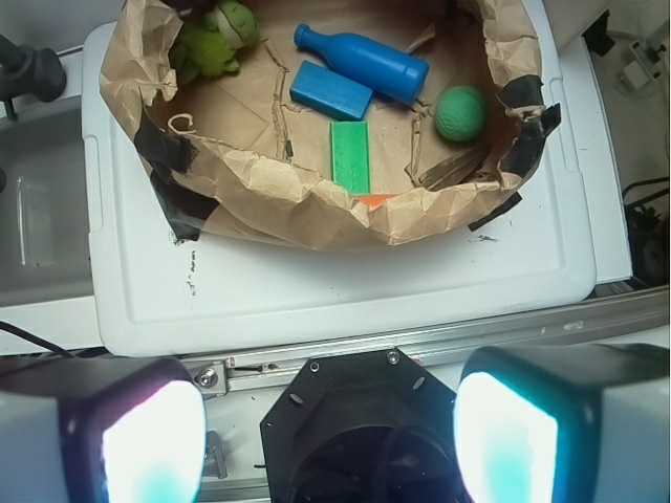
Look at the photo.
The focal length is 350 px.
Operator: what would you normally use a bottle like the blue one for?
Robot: Holding liquids, like a drink
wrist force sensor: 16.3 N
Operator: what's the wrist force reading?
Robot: 16.3 N
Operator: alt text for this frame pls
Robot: Wrist camera view of a brown paper bag holding several colorful objects on a white surface.
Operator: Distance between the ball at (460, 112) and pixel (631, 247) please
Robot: 19.3 cm
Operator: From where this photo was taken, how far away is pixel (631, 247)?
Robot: 27.4 cm
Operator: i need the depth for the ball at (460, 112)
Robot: 24.8 cm
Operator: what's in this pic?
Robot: An open brown paper bag with black tape on it sits on a white plastic surface with blue, green and orange items inside, and two glowing gripper fingers are at the bottom of the frame.
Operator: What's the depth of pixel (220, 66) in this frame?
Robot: 27.2 cm
